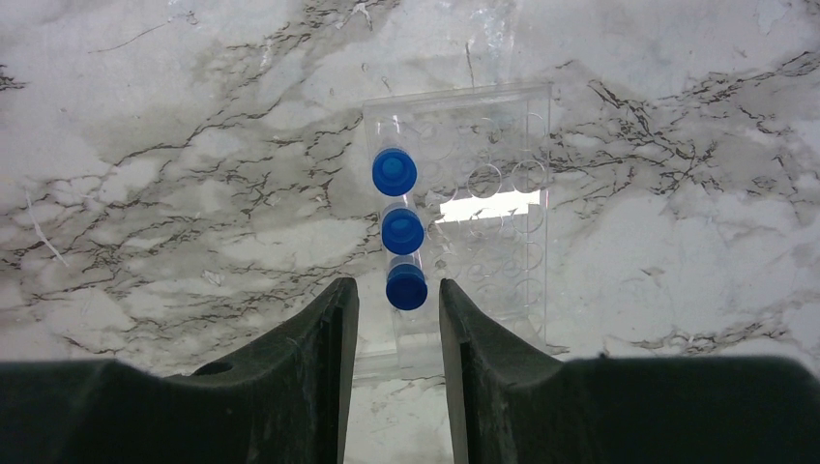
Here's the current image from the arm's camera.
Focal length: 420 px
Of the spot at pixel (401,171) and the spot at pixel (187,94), the spot at pixel (187,94) is lower.
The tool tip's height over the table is 7.2 centimetres.
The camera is 20.4 centimetres above the table.
